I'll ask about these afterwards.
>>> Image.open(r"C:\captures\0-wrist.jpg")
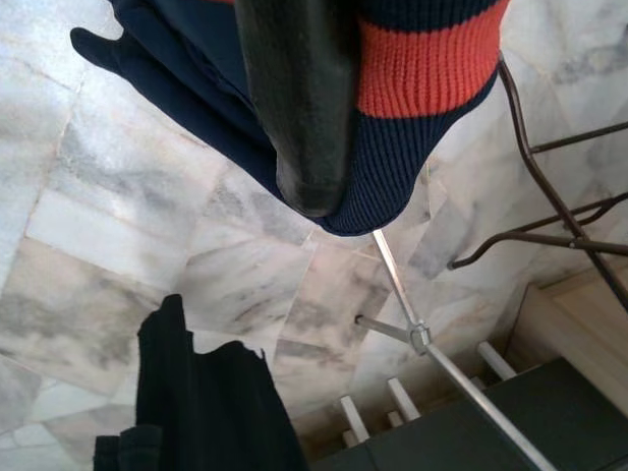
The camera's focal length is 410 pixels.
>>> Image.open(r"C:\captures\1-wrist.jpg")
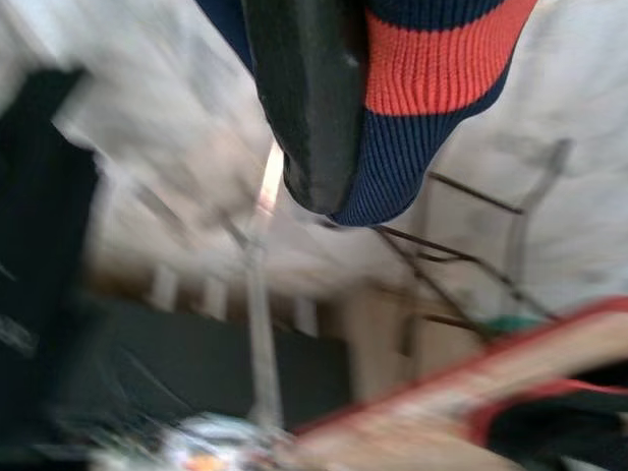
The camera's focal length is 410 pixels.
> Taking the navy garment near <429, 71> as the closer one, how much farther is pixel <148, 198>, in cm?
About 105.0 centimeters
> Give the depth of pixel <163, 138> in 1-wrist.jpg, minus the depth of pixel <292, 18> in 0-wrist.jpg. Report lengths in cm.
91.4 centimeters
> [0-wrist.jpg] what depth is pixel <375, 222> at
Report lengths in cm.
About 9.5 centimeters
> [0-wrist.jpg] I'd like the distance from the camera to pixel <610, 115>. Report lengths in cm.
About 109.2 centimeters
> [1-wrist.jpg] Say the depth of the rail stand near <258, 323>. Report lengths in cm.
About 86.9 centimeters
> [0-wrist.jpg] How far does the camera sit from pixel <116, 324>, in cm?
About 91.4 centimeters
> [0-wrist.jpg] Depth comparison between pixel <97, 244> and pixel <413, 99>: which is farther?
Pixel <97, 244>
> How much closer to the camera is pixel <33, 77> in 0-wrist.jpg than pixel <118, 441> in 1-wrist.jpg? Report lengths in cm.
42.6 centimeters
